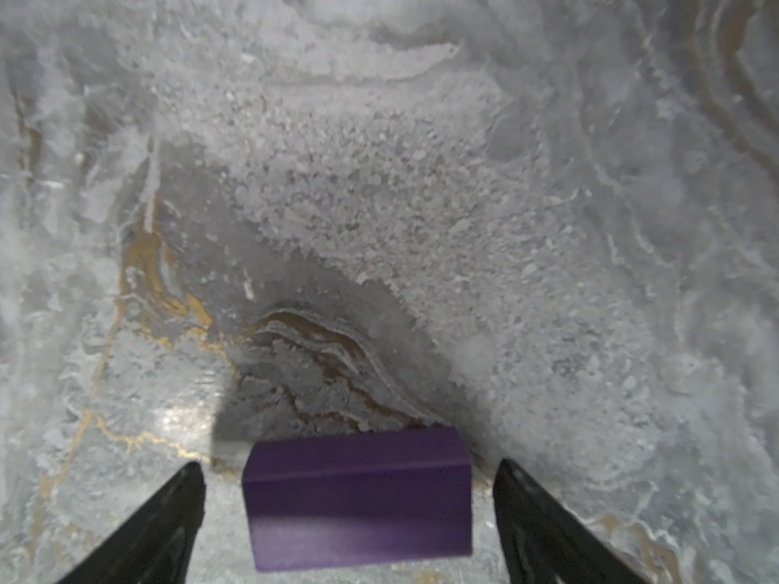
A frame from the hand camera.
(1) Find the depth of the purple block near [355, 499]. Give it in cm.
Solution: 8.9 cm
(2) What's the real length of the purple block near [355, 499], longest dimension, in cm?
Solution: 6.0 cm
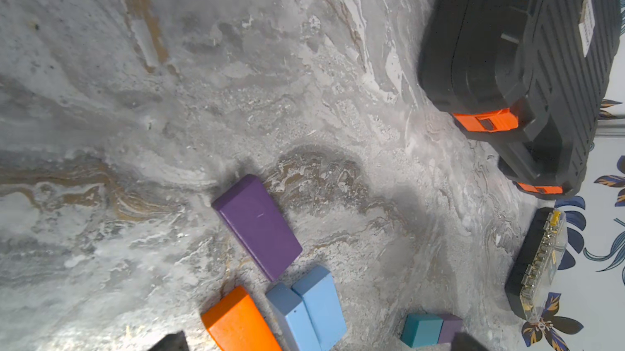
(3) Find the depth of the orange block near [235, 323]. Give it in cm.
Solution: 16.6 cm
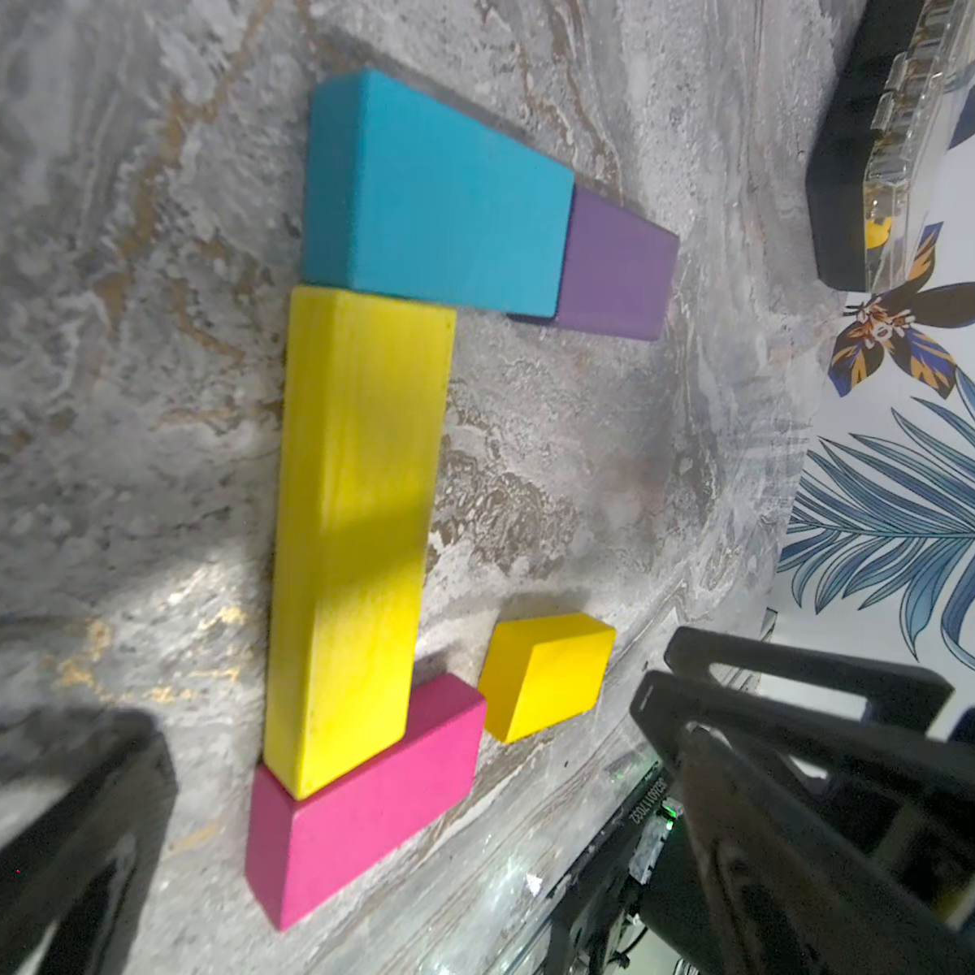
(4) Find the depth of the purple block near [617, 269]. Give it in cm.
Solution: 14.0 cm
